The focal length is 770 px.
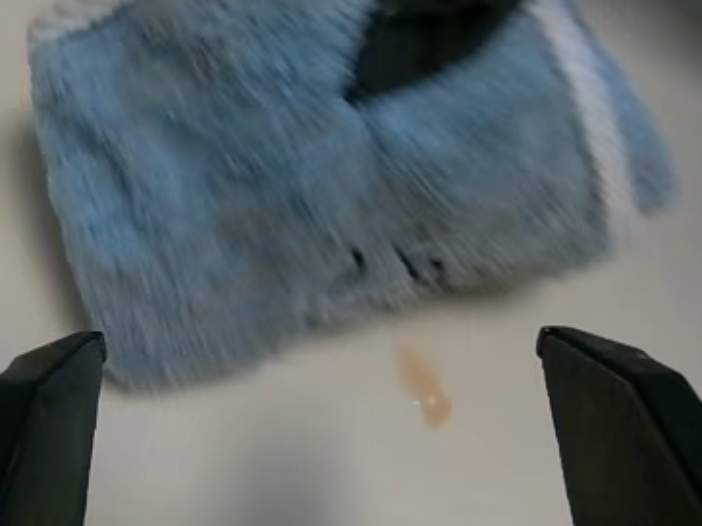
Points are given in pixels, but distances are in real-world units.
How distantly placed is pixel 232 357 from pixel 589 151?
0.330 feet

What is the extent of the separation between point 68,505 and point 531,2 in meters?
0.153

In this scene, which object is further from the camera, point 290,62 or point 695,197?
point 695,197

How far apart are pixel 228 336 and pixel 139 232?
0.034 meters

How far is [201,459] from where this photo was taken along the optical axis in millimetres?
184

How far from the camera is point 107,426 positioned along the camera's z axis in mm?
182

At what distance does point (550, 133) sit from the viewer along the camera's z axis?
0.619 ft

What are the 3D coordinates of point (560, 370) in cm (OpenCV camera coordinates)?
(3.2, 1.7, 11.9)

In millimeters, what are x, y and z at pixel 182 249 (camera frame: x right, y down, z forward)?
(-41, -3, 182)

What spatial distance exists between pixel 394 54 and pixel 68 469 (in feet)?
0.395

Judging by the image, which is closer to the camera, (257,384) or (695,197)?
(257,384)

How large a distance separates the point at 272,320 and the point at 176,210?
0.123ft

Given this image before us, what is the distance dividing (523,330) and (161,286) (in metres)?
0.111

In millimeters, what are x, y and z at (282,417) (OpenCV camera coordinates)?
(-18, 40, 196)

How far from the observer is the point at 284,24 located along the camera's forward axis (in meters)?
0.175

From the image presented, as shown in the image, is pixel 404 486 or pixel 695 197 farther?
pixel 695 197

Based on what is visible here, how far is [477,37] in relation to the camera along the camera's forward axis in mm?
185

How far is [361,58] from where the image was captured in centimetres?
17.7

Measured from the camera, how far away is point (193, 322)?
0.186 meters

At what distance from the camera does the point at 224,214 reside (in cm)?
18.1

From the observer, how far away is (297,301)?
192 millimetres
